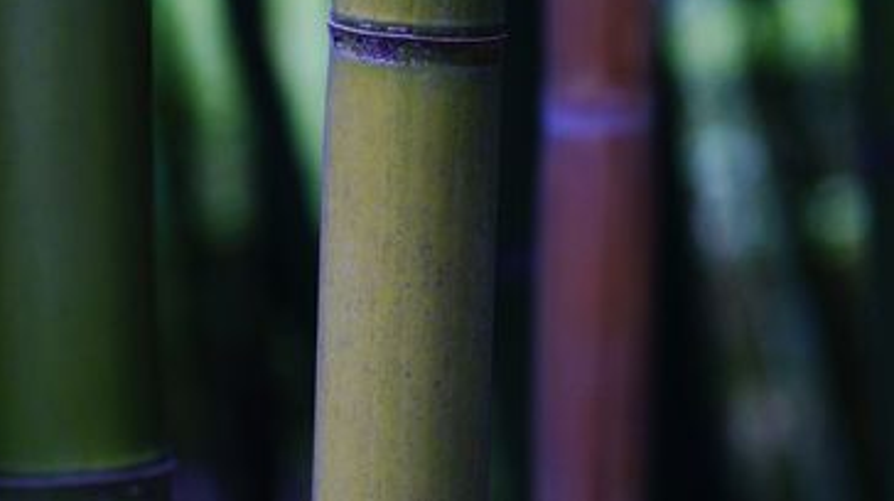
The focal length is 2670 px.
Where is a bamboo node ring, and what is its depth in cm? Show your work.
Pixel: (416, 42)
Edges: (332, 40), (502, 47)
Apparent span = √((502 - 332)² + (47 - 40)²) = 170 px
Actual span ≈ 4.9 cm
Depth = focal length × actual span / apparent span = 2670 × 4.9 / 170 = 77.0 cm
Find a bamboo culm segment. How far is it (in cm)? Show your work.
Pixel: (408, 281)
Edges: (399, 497), (418, 60)
Apparent span = √((418 - 399)² + (497 - 60)²) = 437 px
Actual span ≈ 13.0 cm
Depth = focal length × actual span / apparent span = 2670 × 13.0 / 437 = 79.4 cm
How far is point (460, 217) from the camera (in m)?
0.788
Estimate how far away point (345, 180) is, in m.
0.791
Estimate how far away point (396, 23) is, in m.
0.774
